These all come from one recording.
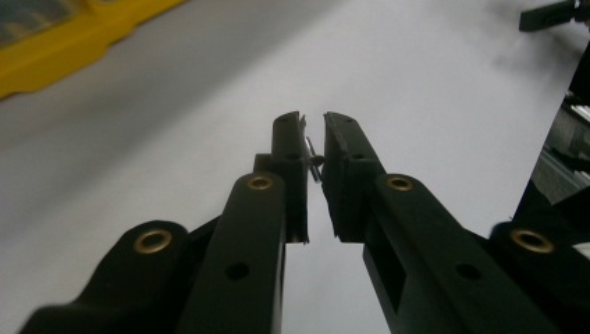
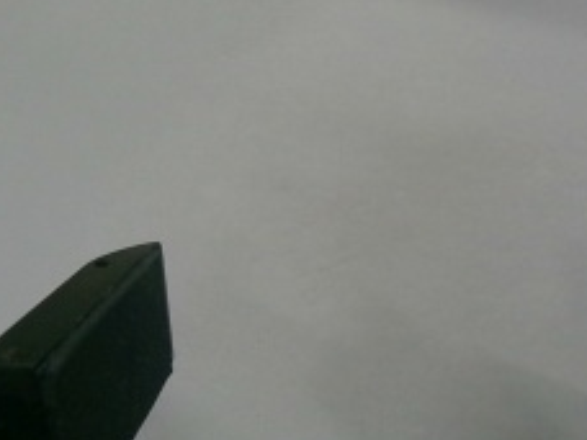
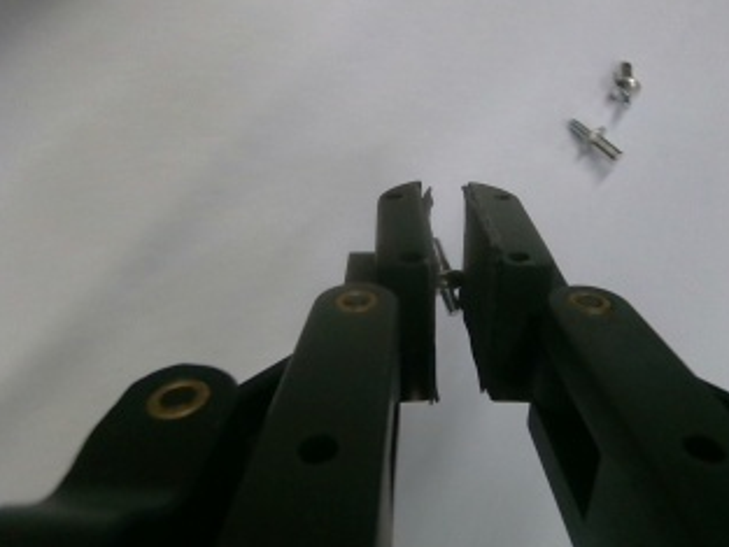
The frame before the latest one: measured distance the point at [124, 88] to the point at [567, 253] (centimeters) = 15
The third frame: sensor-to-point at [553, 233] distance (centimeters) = 15
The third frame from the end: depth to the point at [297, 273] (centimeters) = 19
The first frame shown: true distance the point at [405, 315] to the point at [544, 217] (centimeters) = 44
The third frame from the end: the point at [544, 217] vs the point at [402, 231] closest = point at [402, 231]
